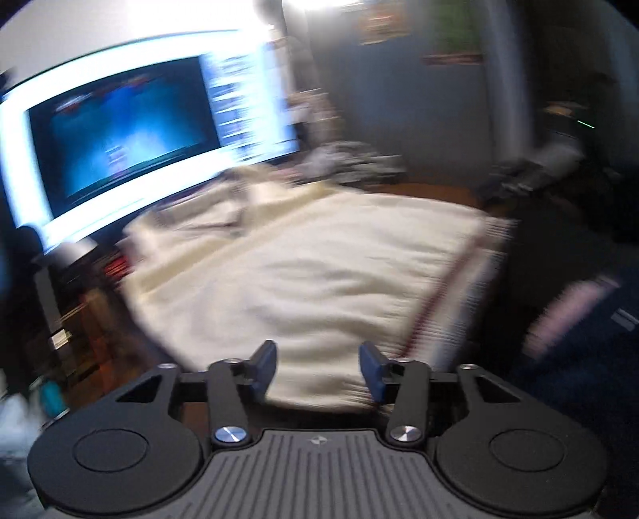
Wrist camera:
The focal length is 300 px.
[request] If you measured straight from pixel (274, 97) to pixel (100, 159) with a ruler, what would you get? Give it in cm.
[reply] Approximately 40.7 cm.
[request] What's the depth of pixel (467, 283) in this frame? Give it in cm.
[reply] I'd estimate 25.6 cm.
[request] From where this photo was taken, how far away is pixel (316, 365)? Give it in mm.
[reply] 208 mm, roughly.
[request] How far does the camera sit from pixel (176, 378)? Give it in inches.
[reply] Around 3.3 in.
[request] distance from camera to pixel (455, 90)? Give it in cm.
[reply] About 45.1 cm from the camera.
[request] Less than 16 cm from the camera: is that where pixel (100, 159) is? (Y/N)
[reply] N
